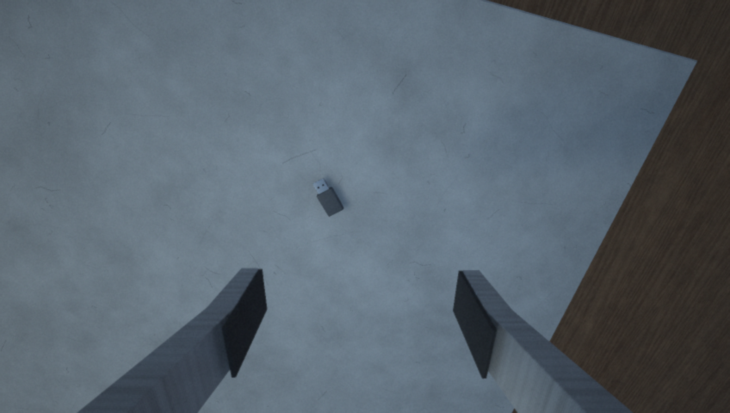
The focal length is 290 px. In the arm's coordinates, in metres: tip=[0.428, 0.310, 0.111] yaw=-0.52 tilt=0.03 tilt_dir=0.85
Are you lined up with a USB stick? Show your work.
USB stick: at (328, 198)
Spot straight below the gripper: (360, 187)
Offset right in the image ≈ -0.033 m
Offset up in the image ≈ -0.009 m
Image right, in the arm's axes = (cos(yaw), sin(yaw)) = (cos(-0.52), sin(-0.52)) = (0.868, -0.497)
Image up, in the arm's axes = (-sin(yaw), cos(yaw)) = (0.497, 0.868)
Move = offset right × image right + offset up × image up = -0.033 × (0.868, -0.497) + (-0.009) × (0.497, 0.868) = (-0.033, 0.009) m
Goal = tip + move = (0.428, 0.310) + (-0.033, 0.009) = (0.395, 0.319) m
Distance to move = √((-0.033)² + 0.009²) = 0.034 m
Lined up (within 0.02 m)? 0.034 ≥ 0.02, so no
